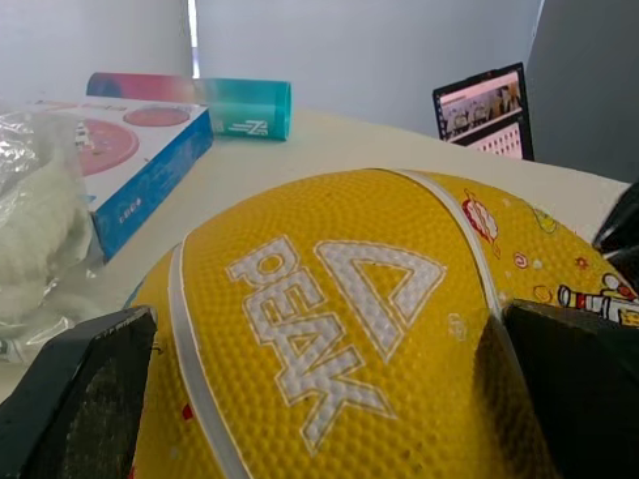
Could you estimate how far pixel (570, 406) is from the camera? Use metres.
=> Somewhere near 0.080 metres.
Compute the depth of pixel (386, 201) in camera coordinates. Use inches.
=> It's roughly 4.5 inches from the lens.
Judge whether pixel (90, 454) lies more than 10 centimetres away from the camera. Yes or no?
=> no
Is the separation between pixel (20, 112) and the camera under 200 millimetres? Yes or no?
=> no
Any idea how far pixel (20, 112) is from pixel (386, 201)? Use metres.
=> Close to 0.285 metres.
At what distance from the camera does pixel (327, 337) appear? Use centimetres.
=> That's 8.6 centimetres.
